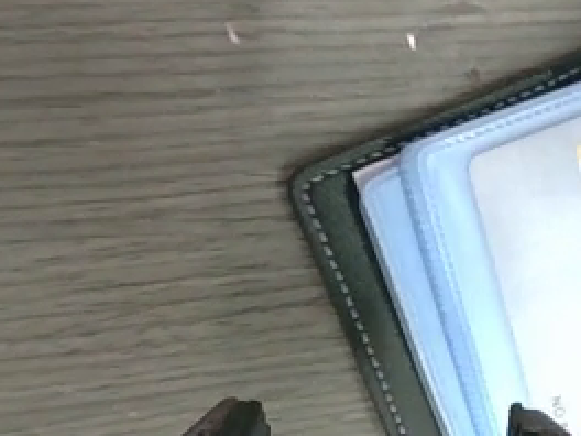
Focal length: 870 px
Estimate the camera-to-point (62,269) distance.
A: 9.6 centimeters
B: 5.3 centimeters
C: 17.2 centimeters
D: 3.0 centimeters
C

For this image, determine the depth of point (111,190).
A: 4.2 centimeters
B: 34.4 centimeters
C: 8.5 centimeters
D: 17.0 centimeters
D

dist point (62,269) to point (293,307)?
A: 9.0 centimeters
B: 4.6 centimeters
B

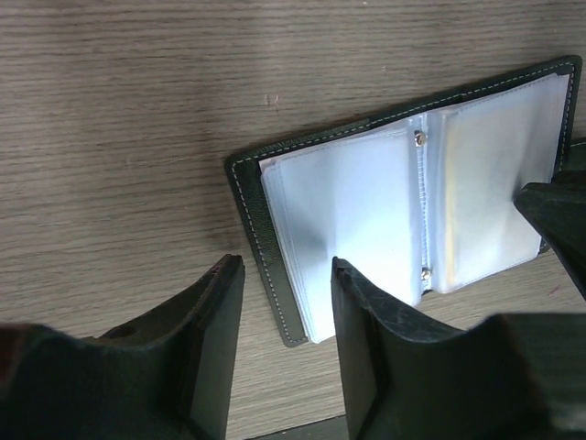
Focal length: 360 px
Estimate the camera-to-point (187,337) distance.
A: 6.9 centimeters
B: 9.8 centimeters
A

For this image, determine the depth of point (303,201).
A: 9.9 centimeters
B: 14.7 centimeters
B

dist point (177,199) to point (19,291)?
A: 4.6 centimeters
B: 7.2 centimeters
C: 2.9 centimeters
B

